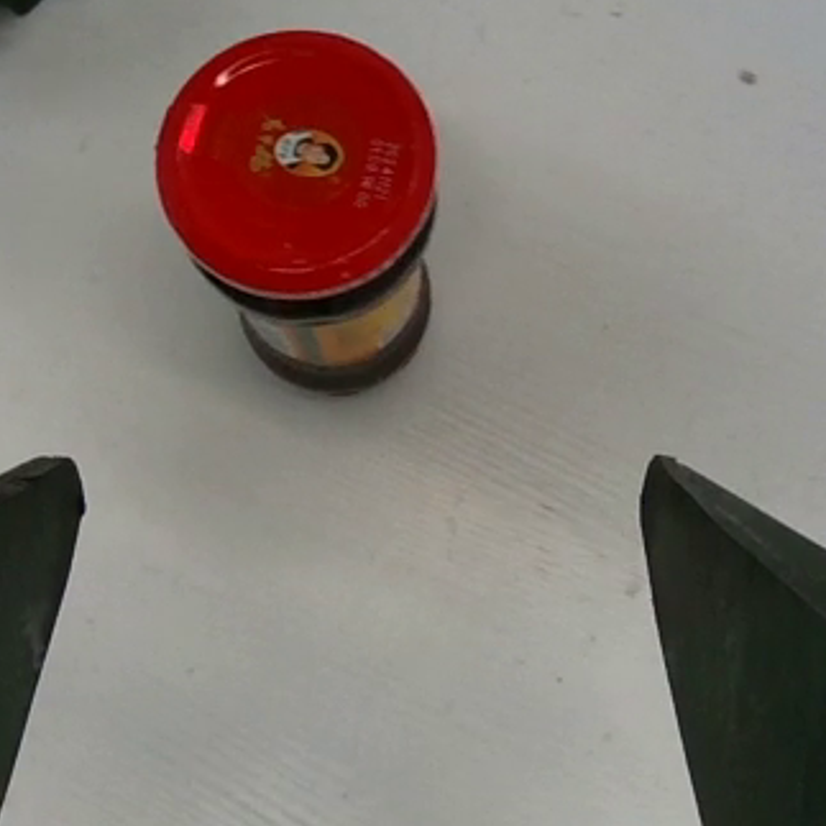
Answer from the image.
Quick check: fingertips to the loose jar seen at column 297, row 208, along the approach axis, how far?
0.092 m
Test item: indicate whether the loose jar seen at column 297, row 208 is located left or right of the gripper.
left
